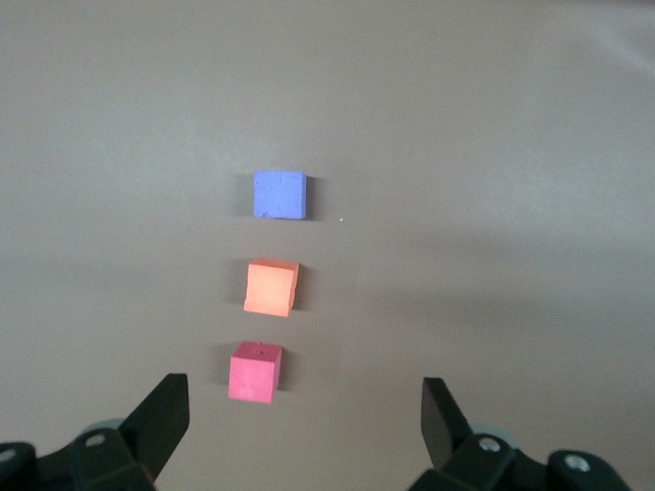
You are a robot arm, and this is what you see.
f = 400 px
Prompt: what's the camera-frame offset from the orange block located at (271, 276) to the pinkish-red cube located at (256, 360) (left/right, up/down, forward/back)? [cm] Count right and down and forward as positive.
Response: -2.3, 11.4, 1.7

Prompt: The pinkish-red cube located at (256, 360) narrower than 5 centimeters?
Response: no

